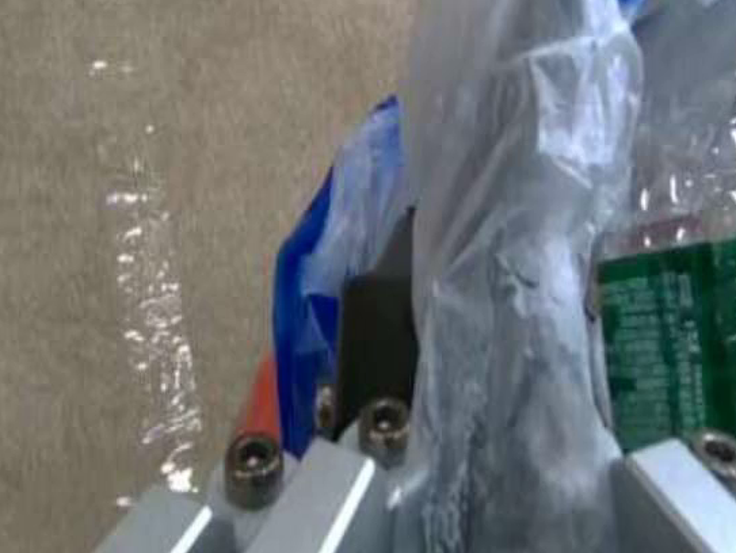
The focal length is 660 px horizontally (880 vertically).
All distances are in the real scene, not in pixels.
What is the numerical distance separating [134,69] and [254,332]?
0.18 metres

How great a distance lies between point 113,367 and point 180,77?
19.0cm

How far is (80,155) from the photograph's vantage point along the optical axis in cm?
47.2

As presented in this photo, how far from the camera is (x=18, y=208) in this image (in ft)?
1.45

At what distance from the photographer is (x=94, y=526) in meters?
0.40

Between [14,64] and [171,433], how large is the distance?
0.23 m

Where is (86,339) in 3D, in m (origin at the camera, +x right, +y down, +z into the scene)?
(-0.183, 0.031, 0.432)

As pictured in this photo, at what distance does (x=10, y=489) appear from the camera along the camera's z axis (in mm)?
390

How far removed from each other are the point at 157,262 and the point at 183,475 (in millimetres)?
114

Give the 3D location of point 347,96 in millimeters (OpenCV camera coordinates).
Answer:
(-18, -121, 595)

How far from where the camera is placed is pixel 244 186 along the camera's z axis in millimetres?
518

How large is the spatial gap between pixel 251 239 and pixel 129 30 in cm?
16.1

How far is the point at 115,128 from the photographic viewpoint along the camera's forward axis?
0.49 m

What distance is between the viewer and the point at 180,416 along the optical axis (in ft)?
1.45

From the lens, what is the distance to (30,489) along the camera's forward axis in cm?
39.4

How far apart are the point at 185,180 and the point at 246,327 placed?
0.317ft

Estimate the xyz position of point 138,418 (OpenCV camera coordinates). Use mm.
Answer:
(-148, 69, 431)

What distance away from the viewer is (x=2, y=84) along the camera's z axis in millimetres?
467
